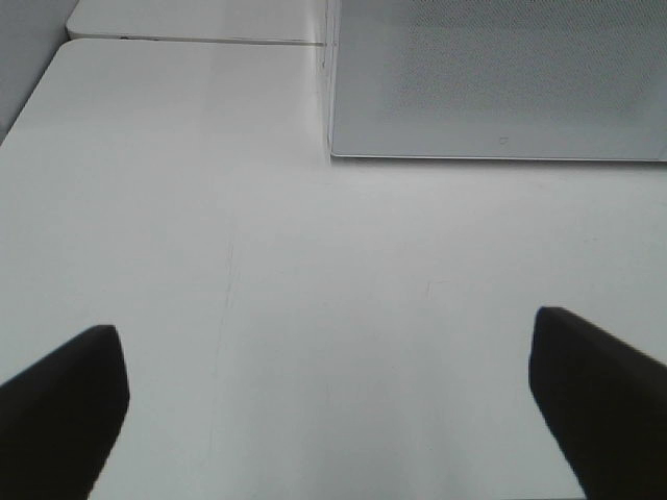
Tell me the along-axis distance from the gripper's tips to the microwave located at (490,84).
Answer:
14.9 in
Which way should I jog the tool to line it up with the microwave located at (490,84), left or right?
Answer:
right
